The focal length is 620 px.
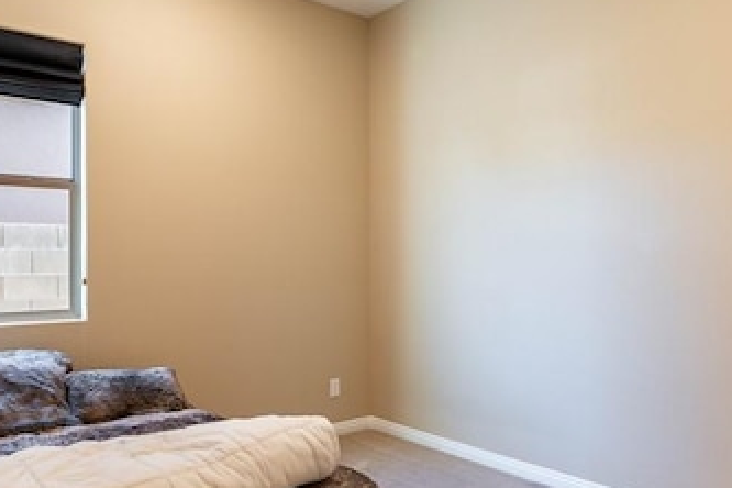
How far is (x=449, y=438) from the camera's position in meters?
3.88

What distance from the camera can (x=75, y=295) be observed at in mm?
3277

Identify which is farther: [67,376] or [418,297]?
[418,297]

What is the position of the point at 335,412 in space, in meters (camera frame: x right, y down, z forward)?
(-0.21, 1.16, 4.25)

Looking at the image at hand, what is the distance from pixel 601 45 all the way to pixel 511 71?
0.55 m

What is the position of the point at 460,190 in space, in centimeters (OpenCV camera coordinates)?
(58, -33, 386)

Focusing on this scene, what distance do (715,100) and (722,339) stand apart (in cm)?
102

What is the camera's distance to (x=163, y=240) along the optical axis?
11.5 feet

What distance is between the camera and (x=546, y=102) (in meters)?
3.38

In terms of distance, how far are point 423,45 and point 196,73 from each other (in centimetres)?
146

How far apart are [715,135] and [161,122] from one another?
2.78m

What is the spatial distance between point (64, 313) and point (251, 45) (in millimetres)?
1939

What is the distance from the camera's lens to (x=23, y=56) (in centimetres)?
307

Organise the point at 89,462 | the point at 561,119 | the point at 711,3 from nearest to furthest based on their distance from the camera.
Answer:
the point at 89,462
the point at 711,3
the point at 561,119

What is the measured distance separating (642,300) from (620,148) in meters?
0.73

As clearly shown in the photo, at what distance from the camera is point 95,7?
10.9 feet

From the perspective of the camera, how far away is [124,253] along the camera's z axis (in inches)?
133

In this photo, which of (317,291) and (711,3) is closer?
(711,3)

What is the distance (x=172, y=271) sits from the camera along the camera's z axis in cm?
355

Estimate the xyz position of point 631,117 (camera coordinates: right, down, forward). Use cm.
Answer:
(126, -60, 300)

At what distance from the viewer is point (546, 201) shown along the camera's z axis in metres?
3.37

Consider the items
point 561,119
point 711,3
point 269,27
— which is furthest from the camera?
point 269,27

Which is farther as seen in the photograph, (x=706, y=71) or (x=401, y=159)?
(x=401, y=159)
